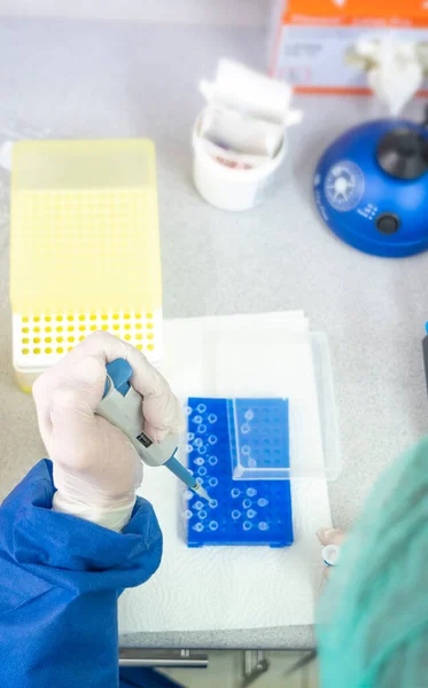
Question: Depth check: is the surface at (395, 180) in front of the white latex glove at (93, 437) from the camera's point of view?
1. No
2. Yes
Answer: 1

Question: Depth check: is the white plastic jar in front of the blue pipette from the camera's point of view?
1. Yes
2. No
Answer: 2

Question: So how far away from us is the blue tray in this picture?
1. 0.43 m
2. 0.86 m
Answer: 2

